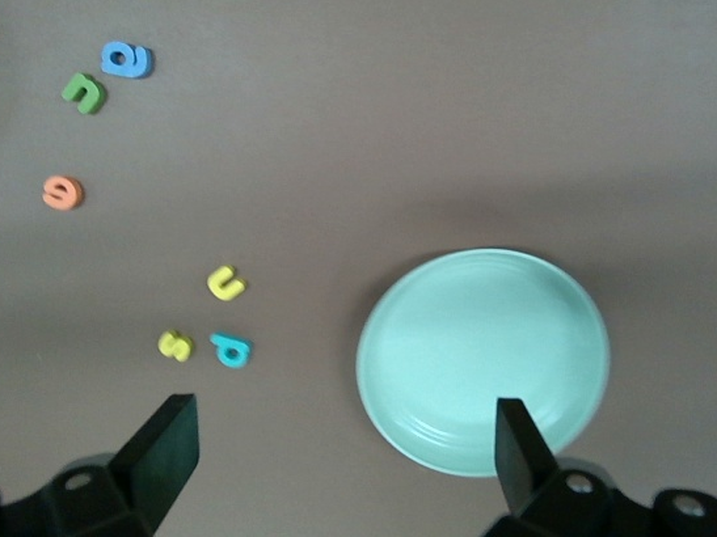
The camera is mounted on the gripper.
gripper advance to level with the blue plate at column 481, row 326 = 0.25 m
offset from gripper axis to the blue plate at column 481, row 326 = right: 0.09 m and down: 0.05 m
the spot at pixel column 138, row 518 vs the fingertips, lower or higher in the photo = lower
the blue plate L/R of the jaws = right
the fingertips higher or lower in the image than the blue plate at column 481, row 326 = lower
